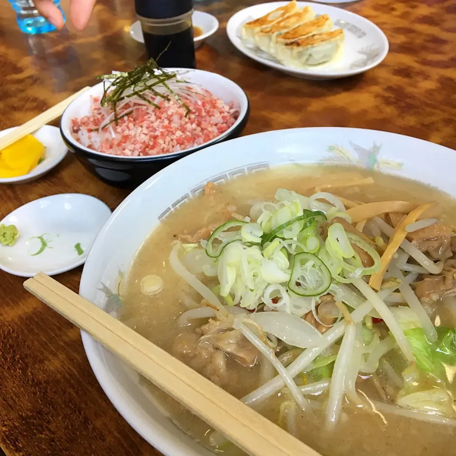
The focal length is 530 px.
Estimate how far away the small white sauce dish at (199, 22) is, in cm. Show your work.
Opposite edges: (131, 37), (218, 22)
Real size ≈ 10.3 cm
Size in the image = √((218 - 131)² + (37 - 22)²) = 88 px
Distance = focal length × real size / size in the image = 530 × 10.3 / 88 = 62.0 cm
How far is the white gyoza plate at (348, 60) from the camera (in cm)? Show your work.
Opposite edges: (226, 29), (388, 50)
Real size ≈ 17.2 cm
Size in the image = √((388 - 226)² + (50 - 29)²) = 163 px
Distance = focal length × real size / size in the image = 530 × 17.2 / 163 = 55.9 cm
